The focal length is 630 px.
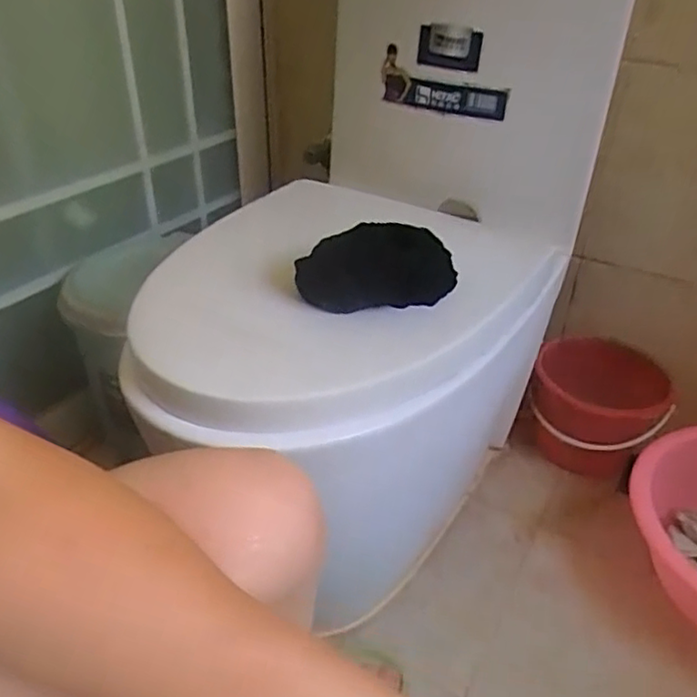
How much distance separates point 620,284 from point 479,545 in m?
0.523

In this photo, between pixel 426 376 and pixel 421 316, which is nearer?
pixel 426 376

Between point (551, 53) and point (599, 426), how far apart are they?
1.764ft

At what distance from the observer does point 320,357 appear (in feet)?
1.761

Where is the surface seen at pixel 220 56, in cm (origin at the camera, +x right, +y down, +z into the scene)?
(-24.2, -55.2, 118.5)

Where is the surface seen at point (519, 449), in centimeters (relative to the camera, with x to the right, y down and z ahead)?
(29.6, 17.4, 108.5)

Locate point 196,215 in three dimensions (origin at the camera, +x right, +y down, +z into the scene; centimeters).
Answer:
(-29.6, -26.0, 122.2)

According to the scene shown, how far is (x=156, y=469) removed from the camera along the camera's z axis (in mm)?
350

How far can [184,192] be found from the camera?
3.912 ft

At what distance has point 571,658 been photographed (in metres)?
0.737

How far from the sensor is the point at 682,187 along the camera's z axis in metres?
0.996

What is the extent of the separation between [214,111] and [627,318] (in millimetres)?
855

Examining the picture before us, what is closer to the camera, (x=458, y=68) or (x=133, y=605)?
(x=133, y=605)

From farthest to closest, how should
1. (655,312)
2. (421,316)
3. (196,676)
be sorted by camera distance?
(655,312), (421,316), (196,676)

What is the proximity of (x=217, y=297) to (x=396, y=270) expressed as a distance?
178 millimetres

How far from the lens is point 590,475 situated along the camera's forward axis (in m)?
1.016

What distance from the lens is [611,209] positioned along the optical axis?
3.350ft

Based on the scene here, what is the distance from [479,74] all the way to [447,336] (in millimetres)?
378

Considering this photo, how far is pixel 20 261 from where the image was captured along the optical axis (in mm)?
890

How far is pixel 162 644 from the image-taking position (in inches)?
9.90

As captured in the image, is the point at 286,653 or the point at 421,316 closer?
the point at 286,653

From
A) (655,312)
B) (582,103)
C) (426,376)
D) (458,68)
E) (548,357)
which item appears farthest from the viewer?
(655,312)

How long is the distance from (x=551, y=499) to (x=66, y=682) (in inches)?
34.51
